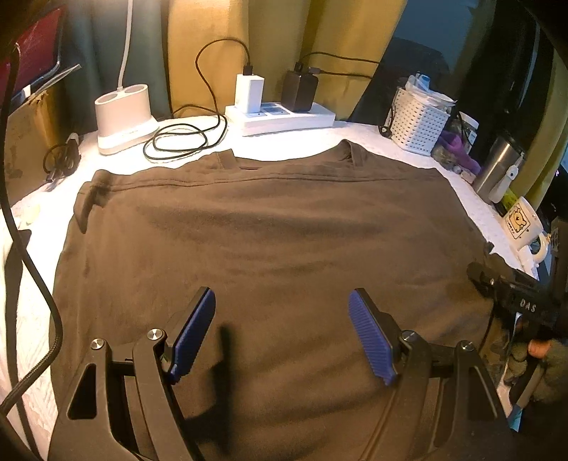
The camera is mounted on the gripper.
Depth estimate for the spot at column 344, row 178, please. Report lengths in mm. Roughly 248 mm
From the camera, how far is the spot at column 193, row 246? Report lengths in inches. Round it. Roughly 6 in
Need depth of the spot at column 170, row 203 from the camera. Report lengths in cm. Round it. Roughly 16 cm
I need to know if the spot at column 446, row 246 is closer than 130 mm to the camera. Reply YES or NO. NO
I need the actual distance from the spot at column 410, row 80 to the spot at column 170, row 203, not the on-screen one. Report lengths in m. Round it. Roughly 0.45 m
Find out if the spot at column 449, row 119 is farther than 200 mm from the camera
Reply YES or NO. YES
